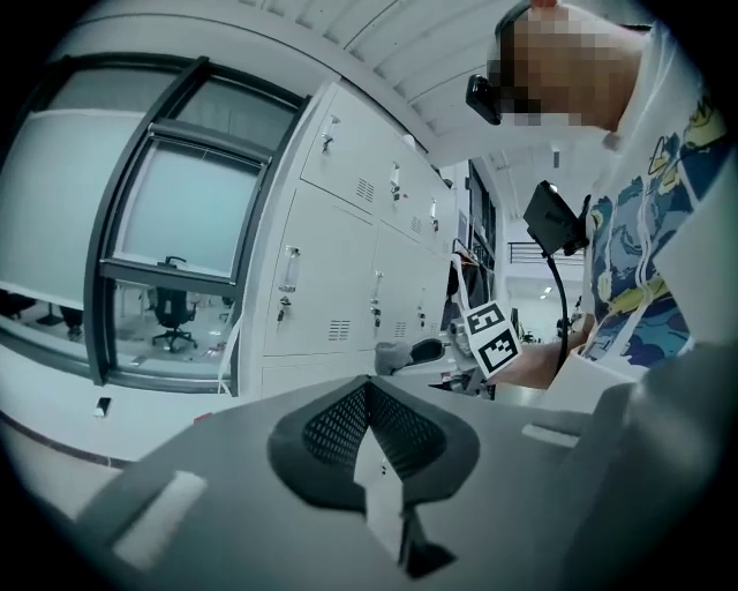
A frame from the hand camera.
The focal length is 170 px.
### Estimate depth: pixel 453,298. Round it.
56 inches

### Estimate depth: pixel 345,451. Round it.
3 inches

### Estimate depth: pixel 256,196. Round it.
34 inches

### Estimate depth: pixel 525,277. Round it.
169 inches

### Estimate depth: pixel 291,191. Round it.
15 inches

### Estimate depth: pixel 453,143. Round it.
52 inches

